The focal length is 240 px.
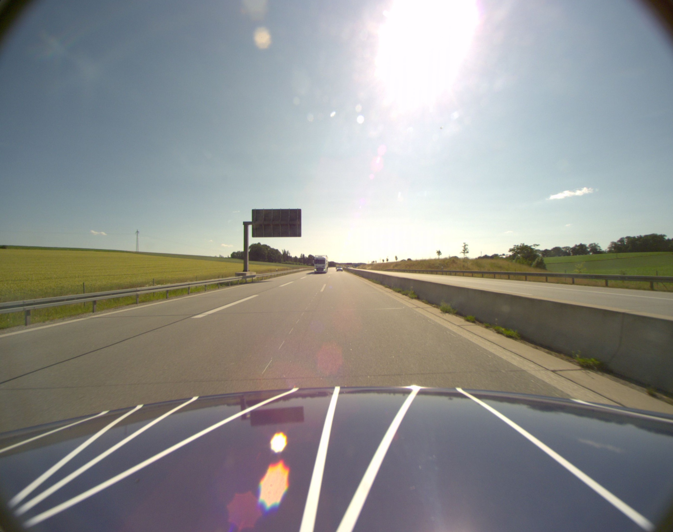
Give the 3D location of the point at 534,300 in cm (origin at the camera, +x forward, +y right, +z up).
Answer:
(1087, 906, -145)

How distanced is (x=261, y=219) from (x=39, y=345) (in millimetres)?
29487

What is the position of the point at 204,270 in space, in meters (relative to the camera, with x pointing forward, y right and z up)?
(54.69, -30.87, -0.40)

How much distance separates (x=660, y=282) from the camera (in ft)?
39.0

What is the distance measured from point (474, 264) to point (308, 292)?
124ft

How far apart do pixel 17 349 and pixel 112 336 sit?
1.58 m

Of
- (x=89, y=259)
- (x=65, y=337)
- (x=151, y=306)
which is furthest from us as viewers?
(x=89, y=259)

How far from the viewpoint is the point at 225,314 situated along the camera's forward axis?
8.82m

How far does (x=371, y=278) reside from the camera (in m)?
24.9

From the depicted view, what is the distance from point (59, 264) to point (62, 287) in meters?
50.5

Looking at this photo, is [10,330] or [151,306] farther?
[151,306]

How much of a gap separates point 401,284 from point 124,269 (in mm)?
59831

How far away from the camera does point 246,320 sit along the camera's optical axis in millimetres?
7537

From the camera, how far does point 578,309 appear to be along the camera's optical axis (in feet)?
28.6

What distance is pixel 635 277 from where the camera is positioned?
12.9 m

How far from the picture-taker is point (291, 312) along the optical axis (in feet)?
28.0

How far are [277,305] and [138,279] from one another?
32.9 metres

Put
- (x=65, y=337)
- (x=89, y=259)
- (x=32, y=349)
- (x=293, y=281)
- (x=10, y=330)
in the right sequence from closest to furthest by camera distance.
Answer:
(x=32, y=349) → (x=65, y=337) → (x=10, y=330) → (x=293, y=281) → (x=89, y=259)

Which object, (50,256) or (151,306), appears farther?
(50,256)

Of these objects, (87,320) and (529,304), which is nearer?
(87,320)

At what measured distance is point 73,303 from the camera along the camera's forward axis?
8478 millimetres

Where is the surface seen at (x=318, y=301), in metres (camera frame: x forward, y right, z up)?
(11.26, -0.93, -1.55)

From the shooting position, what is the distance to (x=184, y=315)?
8730 millimetres
